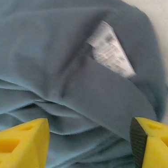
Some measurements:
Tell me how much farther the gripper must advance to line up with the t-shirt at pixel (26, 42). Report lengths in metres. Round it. Only counting the approach direction, the t-shirt at pixel (26, 42) is forward of the fingertip plane by 0.10 m.
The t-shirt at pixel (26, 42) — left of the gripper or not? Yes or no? yes
